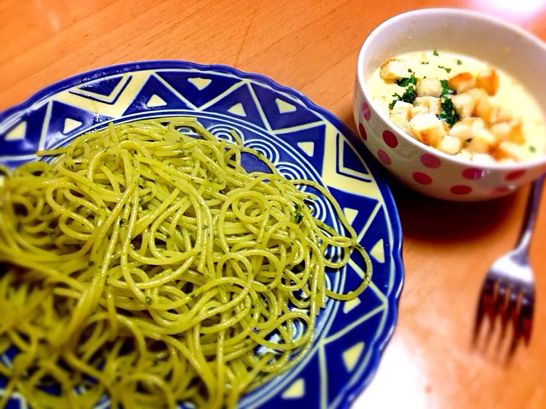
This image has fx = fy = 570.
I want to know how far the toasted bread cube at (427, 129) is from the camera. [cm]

29.8 cm

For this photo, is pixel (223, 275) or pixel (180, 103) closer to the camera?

pixel (223, 275)

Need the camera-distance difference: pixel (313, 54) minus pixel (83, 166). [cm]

9.7 cm

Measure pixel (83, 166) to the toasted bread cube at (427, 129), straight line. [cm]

18.6 cm

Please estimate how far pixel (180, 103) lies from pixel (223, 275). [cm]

12.2 cm

